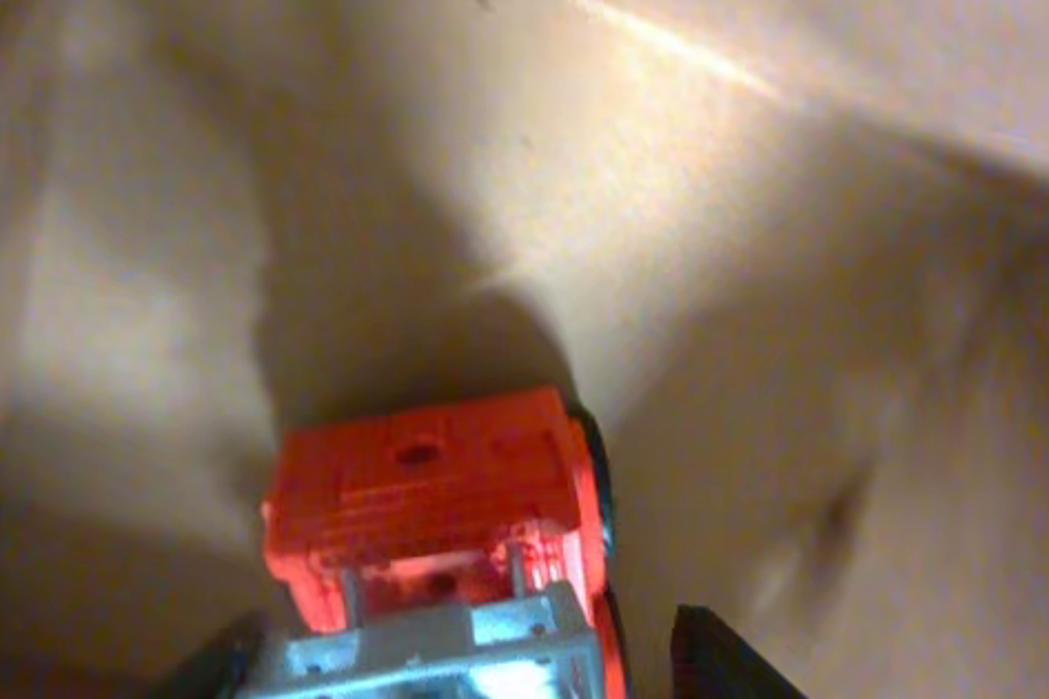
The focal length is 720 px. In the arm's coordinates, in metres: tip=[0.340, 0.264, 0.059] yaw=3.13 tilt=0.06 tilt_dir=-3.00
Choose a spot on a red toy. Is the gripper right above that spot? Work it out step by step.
Red toy: at (420, 489)
Going straight down, the gripper lands at: (453, 650)
Error right in the image ≈ -0.003 m
Error up in the image ≈ 0.012 m
Image right, in the arm's axes = (cos(yaw), sin(yaw)) = (cos(3.13), sin(3.13)) = (-1.000, 0.012)
Image up, in the arm's axes = (-sin(yaw), cos(yaw)) = (-0.012, -1.000)
Move = error right × image right + error up × image up = -0.003 × (-1.000, 0.012) + 0.012 × (-0.012, -1.000) = (0.003, -0.012) m
New position = tip + move = (0.340, 0.264) + (0.003, -0.012) = (0.343, 0.252) m
Length of the move = √(0.003² + (-0.012)²) = 0.012 m
Lined up (within 0.02 m)? 0.012 < 0.02, so yes
